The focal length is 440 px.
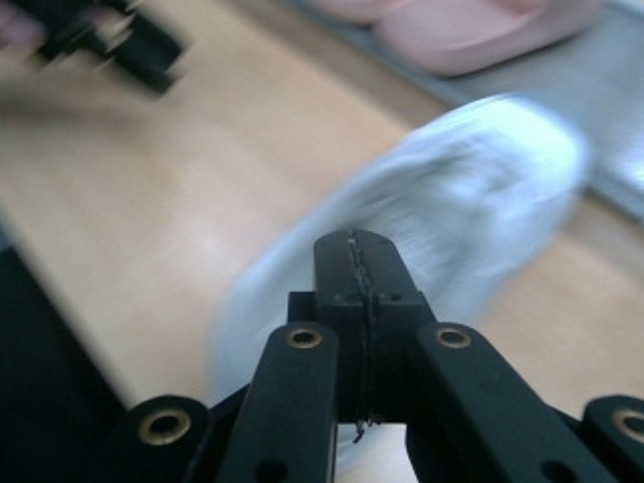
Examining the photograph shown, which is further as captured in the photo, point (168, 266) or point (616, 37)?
point (616, 37)

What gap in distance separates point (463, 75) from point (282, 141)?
0.169 metres

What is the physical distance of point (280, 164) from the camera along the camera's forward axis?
30.5cm

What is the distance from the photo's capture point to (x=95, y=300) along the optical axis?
0.791 ft

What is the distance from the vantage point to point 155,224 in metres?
0.271

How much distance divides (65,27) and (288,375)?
0.292m

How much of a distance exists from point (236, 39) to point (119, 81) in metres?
0.106

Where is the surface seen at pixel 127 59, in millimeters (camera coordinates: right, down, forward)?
(-128, -121, 285)

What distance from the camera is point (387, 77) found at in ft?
1.188

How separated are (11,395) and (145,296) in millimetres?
123

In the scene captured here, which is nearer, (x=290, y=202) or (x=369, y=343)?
(x=369, y=343)

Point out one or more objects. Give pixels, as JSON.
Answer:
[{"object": "blurred white sneaker", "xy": [469, 182]}]

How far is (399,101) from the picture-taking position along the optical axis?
0.348 m

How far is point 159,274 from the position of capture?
0.828 ft

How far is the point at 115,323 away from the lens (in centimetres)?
23.5

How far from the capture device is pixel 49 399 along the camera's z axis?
0.276 metres

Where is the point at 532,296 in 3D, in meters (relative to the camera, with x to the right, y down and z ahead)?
(0.125, 0.033, 0.261)

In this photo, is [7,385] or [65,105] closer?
[7,385]
